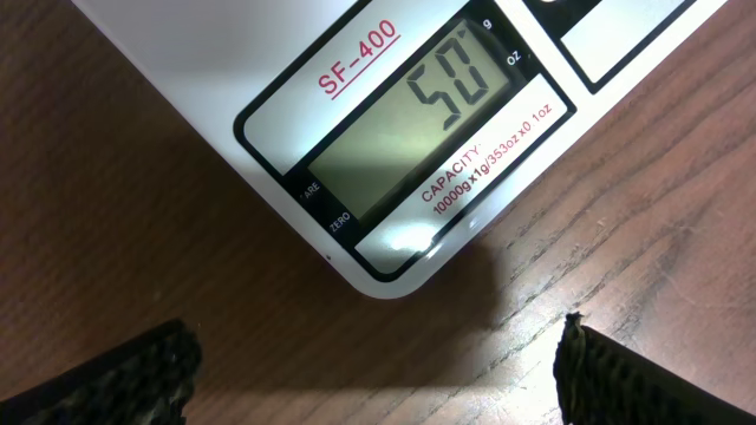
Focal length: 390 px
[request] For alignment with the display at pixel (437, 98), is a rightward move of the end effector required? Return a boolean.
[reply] True
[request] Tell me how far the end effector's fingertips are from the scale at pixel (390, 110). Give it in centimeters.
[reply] 5.9 cm.
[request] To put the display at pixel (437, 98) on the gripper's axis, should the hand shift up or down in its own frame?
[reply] Up.
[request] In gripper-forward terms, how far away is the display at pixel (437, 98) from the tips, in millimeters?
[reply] 27 mm.
